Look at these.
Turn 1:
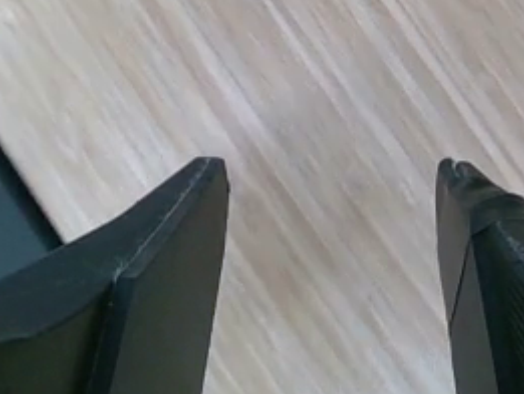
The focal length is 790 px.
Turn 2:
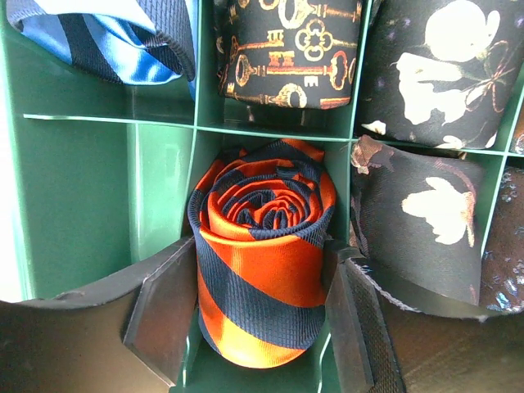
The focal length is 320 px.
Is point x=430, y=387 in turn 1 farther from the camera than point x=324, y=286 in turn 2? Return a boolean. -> true
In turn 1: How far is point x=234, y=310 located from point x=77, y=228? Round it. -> 2 inches
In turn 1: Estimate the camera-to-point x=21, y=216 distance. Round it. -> 10 inches
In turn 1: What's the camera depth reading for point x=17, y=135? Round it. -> 10 inches
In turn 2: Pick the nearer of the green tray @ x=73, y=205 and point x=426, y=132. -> point x=426, y=132
